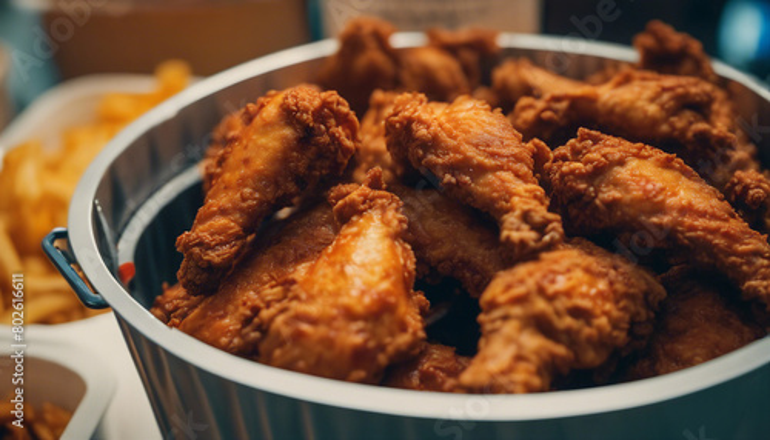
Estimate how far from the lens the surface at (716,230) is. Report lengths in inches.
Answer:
19.2 inches
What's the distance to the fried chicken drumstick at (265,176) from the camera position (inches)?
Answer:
20.7 inches
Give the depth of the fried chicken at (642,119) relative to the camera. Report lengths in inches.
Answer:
21.4 inches
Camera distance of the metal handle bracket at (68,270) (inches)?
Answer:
21.0 inches
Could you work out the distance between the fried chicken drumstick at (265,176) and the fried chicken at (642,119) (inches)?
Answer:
7.1 inches
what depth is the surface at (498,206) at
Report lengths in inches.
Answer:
19.2 inches
